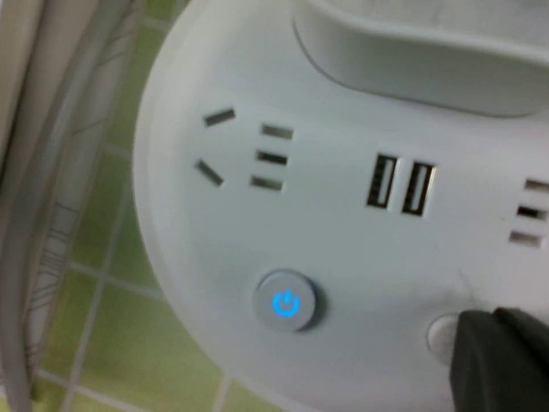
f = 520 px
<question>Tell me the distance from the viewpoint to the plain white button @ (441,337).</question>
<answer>Approximately 12.3 cm.</answer>
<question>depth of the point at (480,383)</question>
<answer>Approximately 8.5 cm.</answer>
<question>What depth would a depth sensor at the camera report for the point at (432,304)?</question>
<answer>Approximately 12.4 cm.</answer>
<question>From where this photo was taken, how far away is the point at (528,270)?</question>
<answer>Approximately 12.0 cm.</answer>
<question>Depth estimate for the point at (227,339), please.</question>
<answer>Approximately 13.2 cm.</answer>
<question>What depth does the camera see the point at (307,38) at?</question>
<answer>Approximately 11.5 cm.</answer>
